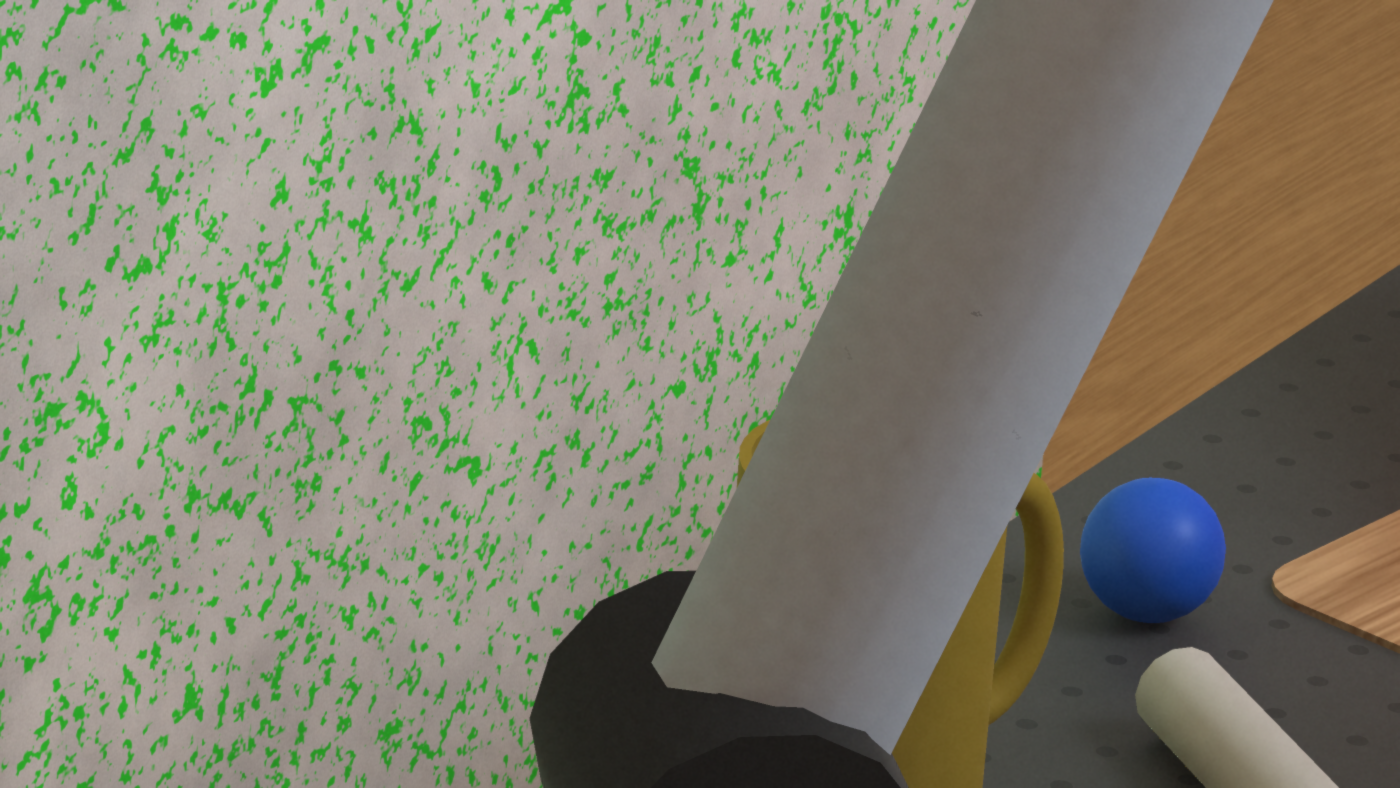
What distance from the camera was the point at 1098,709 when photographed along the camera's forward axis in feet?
5.034

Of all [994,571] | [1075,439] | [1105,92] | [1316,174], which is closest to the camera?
[1105,92]

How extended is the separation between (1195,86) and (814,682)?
0.139 m

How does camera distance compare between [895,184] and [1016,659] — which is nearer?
[895,184]

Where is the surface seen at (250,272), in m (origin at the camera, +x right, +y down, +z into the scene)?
(-0.126, -0.034, 1.615)

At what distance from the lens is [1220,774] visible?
1.471 metres

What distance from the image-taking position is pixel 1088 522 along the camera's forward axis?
157.6 centimetres

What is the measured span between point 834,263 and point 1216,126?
2239 mm

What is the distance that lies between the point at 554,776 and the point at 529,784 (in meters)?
0.678

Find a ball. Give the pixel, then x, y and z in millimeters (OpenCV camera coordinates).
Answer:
(1152,550), at (123, 42, 1560)

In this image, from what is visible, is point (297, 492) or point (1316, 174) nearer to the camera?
point (297, 492)

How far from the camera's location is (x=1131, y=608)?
1.570 metres

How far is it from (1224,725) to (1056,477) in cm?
207.9

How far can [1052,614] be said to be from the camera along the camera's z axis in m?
1.474

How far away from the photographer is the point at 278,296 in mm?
1630

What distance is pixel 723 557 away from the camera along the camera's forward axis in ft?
3.702

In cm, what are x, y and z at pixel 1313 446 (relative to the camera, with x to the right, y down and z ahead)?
(18.1, 1.5, 169.9)

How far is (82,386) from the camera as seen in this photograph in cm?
156.0
